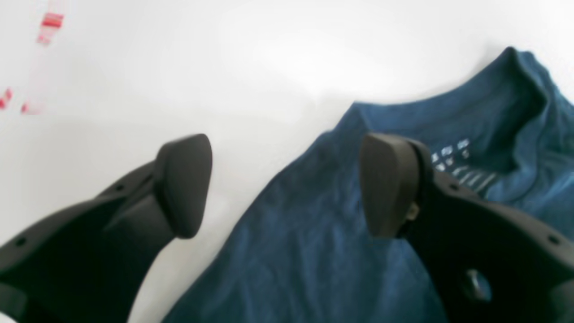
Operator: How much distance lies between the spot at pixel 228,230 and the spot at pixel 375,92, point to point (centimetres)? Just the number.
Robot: 11.3
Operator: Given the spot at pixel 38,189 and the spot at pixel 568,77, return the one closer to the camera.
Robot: spot at pixel 38,189
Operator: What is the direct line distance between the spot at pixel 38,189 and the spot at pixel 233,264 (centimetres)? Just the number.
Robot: 8.8
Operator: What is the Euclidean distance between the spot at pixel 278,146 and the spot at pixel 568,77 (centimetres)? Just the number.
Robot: 24.1
